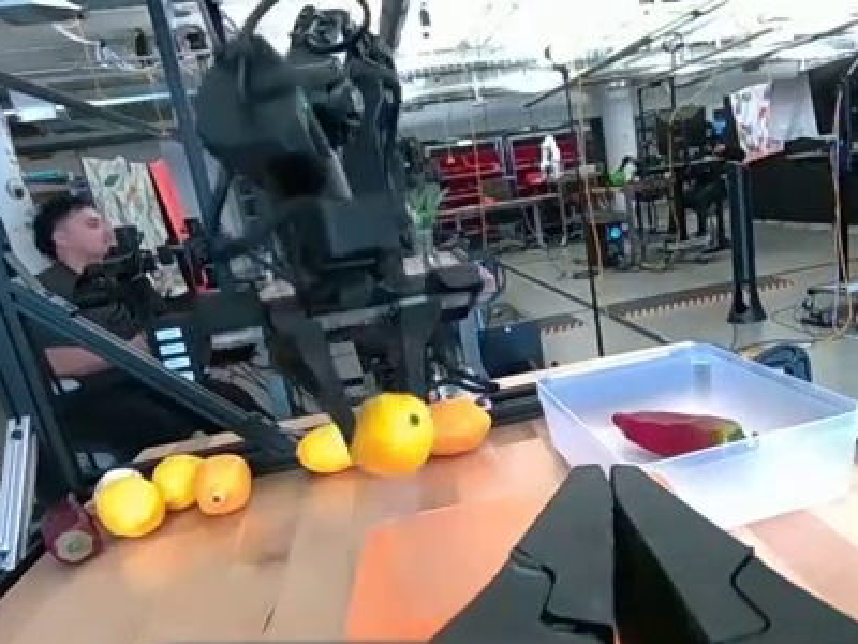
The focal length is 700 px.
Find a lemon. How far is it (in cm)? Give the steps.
Location: (395, 430)
Opposite edges: (392, 393), (392, 475)
Span in pixels = 475 − 393 = 82 px
Actual span ≈ 5.2 cm
Distance from the camera = focal length × actual span ÷ span in pixels = 700 × 5.2 ÷ 82 = 44.4 cm
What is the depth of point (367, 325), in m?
0.45
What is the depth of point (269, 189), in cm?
42.2
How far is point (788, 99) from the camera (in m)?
4.09
